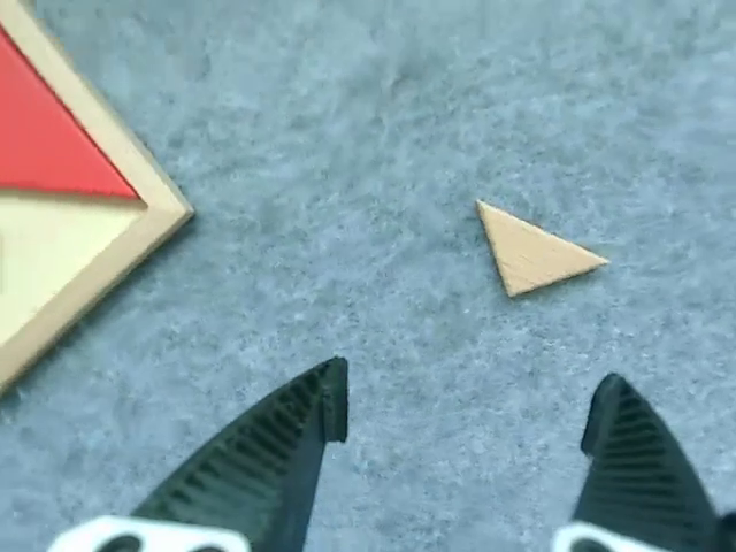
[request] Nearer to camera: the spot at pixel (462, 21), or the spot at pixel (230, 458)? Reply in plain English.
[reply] In the comparison between the spot at pixel (462, 21) and the spot at pixel (230, 458), the closer to the camera is the spot at pixel (230, 458).
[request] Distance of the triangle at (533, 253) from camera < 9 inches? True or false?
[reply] True.
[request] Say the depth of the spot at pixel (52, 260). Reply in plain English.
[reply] The depth of the spot at pixel (52, 260) is 7.4 inches.
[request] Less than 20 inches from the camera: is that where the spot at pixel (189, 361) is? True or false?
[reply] True.
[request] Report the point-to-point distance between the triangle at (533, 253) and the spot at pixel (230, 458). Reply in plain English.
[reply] The actual distance between the triangle at (533, 253) and the spot at pixel (230, 458) is close to 4.6 inches.
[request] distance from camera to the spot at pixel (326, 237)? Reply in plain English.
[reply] The distance from the camera to the spot at pixel (326, 237) comes out to 7.2 inches.
